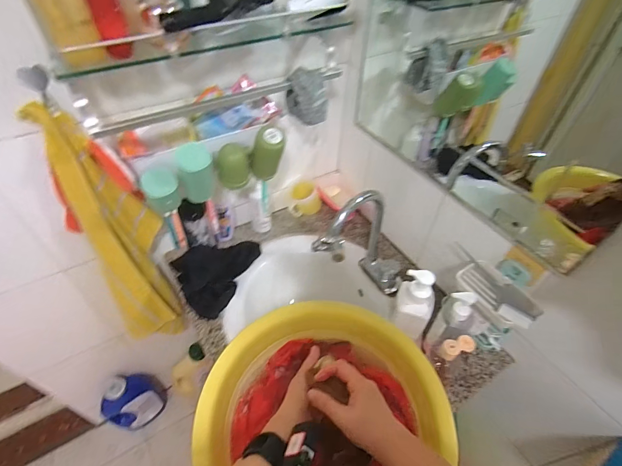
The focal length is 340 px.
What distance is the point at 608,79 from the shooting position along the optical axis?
1.662 m

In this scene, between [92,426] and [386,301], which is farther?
[92,426]

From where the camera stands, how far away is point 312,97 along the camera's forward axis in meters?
0.681

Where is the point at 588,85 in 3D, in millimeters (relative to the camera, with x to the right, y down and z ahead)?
(1464, -777, 1784)

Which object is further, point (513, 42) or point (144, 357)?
point (144, 357)

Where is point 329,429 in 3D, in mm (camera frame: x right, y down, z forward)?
(25, 259, 446)

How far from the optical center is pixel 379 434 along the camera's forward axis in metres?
0.390

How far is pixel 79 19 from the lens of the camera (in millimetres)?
479

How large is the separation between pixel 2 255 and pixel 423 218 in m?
0.956

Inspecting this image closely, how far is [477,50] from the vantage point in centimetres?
98.1

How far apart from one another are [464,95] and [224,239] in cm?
76.2

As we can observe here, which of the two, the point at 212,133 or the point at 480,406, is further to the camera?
the point at 480,406

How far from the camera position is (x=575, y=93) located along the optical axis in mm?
1876

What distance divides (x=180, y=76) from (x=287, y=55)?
241 mm

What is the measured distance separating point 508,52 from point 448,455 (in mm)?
1135

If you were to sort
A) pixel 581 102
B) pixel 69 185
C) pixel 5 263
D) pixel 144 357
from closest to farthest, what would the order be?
1. pixel 69 185
2. pixel 5 263
3. pixel 144 357
4. pixel 581 102

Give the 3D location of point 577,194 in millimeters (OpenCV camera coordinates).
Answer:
(695, -101, 882)

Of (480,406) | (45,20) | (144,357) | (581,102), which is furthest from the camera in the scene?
(581,102)

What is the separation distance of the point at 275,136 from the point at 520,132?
2292mm

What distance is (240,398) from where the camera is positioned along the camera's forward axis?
60.0 centimetres

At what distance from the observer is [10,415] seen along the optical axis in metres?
1.290

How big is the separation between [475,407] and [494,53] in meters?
1.087

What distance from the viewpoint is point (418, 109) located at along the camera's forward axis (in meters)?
1.046
